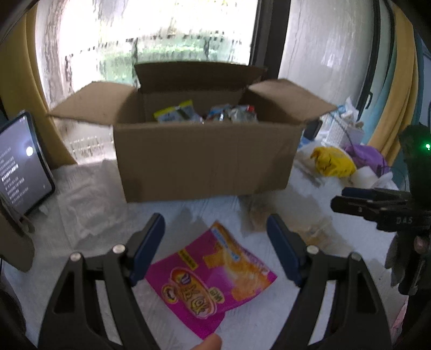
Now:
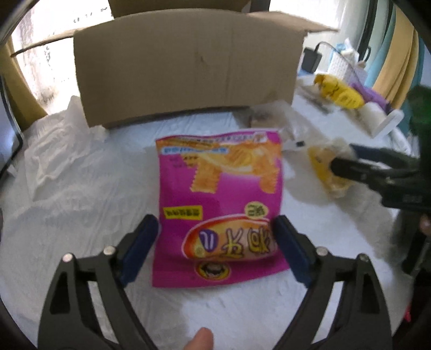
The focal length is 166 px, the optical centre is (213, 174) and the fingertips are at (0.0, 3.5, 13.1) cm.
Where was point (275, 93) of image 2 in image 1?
[273, 183]
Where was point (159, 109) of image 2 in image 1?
[182, 196]
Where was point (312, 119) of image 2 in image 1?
[306, 193]
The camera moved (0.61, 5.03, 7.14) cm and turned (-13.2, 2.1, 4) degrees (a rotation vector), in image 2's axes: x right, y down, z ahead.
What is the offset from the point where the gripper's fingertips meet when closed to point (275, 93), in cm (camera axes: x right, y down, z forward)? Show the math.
Same point in image 1: (273, 183)
Lens distortion: too large to triangulate
Estimated depth: about 18.2 cm
Right of the camera: about 7.8 cm
Down from the camera: about -10.2 cm
From the fingertips = (right, down, depth) - fingertips = (7.8, -10.2, 18.2) - (0.0, 3.5, 13.1) = (7.8, -13.7, 5.1) cm
Between the fingers? no
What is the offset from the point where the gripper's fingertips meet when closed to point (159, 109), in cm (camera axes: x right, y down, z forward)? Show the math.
Same point in image 1: (182, 196)
Lens distortion: too large to triangulate
Estimated depth: about 15.4 cm
Right of the camera: about -5.6 cm
Down from the camera: about -6.7 cm
From the fingertips = (right, down, depth) - fingertips = (-5.6, -6.7, 15.4) - (0.0, 3.5, 13.1) = (-5.6, -10.2, 2.3) cm
Between the fingers? no
